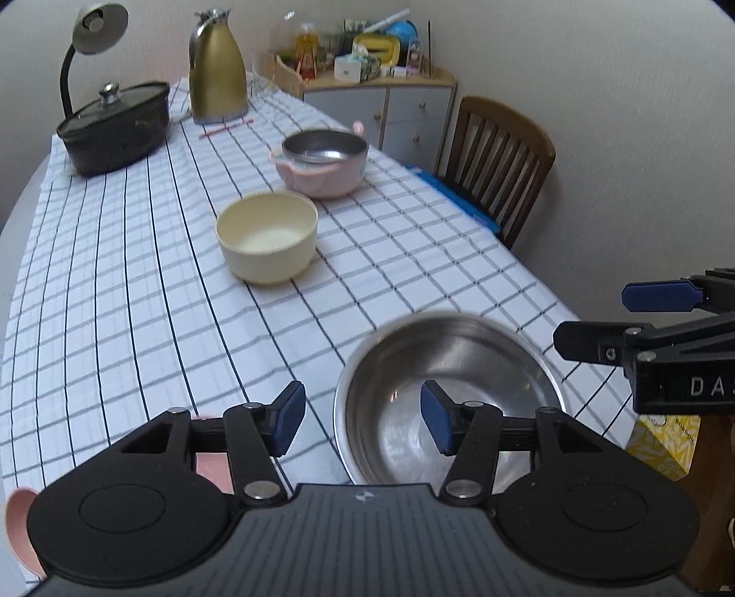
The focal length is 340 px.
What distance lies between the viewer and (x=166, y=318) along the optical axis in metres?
0.32

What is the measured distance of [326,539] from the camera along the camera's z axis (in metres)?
0.05

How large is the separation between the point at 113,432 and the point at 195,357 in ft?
0.37

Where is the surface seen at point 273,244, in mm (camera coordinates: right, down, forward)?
(-113, -76, 411)

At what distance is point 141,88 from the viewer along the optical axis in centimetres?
54.1

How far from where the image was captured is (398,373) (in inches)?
11.42

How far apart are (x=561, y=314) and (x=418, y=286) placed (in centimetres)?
18.9

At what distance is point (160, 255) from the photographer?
15.13 inches

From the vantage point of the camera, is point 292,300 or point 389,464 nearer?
point 389,464

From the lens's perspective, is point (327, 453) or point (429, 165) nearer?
point (327, 453)

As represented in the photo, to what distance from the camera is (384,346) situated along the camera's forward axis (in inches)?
10.86

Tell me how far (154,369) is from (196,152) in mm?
479

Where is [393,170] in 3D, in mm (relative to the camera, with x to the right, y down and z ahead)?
(51, -234, 560)

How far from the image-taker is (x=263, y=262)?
328 mm

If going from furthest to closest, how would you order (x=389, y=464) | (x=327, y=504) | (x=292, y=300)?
(x=292, y=300), (x=389, y=464), (x=327, y=504)

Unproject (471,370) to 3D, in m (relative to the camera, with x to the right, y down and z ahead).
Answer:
(0.098, 0.059, 0.299)

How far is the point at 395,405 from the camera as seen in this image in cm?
28.3

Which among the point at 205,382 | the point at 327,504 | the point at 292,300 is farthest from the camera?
the point at 292,300

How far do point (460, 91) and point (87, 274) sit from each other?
1.25 m

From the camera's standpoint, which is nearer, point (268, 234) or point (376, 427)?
point (376, 427)

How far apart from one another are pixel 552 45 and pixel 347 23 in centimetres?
73.5

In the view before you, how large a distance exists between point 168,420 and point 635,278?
42.80 inches

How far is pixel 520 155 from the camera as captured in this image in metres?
0.94
